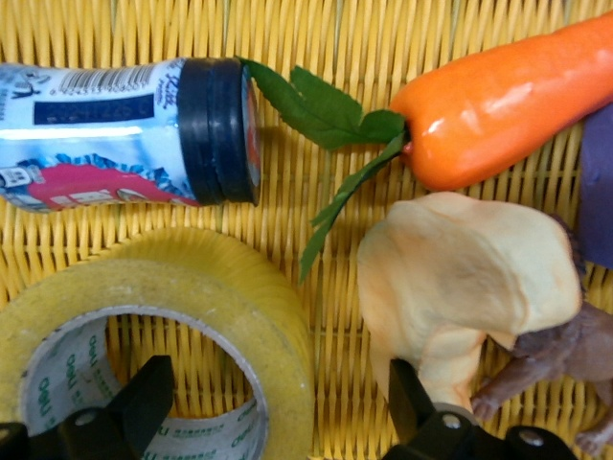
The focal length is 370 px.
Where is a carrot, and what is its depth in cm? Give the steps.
Location: (480, 112)
Edge pixels: (494, 48), (529, 153)
Apparent span = √((529 - 494)² + (153 - 48)²) = 111 px
Real span ≈ 3.7 cm
Depth = focal length · real span / apparent span = 370 · 3.7 / 111 = 12.3 cm
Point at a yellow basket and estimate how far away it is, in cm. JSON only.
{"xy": [367, 47], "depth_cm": 14.6}
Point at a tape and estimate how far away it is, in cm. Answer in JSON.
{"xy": [198, 278], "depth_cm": 11.2}
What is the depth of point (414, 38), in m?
0.143
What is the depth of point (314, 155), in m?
0.152
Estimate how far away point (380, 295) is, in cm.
13.1
